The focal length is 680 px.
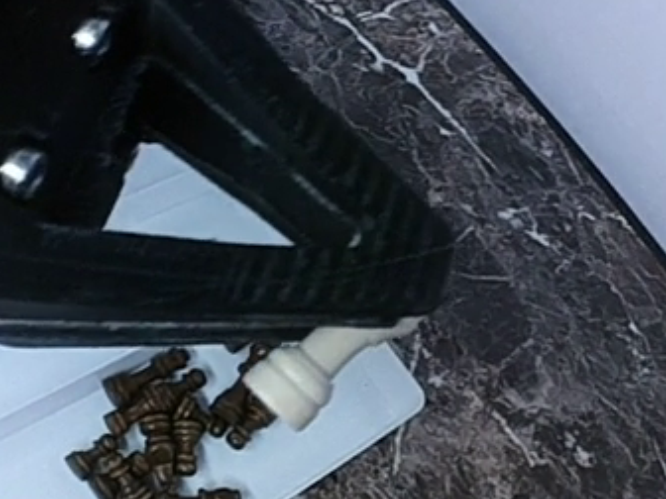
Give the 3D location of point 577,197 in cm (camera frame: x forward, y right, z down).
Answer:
(50.1, 18.9, -3.9)

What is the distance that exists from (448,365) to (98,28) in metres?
0.35

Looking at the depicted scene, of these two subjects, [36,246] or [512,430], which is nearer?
[36,246]

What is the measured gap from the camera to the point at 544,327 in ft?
1.43

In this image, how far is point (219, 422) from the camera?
13.41 inches

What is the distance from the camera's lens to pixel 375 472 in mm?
360

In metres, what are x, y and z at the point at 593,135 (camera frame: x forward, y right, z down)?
(0.537, 0.219, -0.094)

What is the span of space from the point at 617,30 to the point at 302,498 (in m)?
0.41

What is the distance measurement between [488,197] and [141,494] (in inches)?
12.13

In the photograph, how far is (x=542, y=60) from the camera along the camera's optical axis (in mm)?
551

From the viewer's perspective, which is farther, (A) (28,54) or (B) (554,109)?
(B) (554,109)

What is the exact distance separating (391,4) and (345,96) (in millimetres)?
125

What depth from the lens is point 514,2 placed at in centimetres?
54.8

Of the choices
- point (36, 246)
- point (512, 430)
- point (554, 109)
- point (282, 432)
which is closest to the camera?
point (36, 246)

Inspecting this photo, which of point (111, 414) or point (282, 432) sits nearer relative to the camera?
point (111, 414)

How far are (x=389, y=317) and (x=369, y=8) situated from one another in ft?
1.61

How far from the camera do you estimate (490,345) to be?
418 millimetres

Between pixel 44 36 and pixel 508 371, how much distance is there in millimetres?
377

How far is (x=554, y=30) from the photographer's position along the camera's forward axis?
0.53 m

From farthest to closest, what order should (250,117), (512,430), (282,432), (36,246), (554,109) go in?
(554,109)
(512,430)
(282,432)
(250,117)
(36,246)

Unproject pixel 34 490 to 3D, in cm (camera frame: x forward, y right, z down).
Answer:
(30.4, -14.8, 12.2)

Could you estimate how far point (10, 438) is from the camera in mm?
312

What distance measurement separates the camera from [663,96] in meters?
0.47
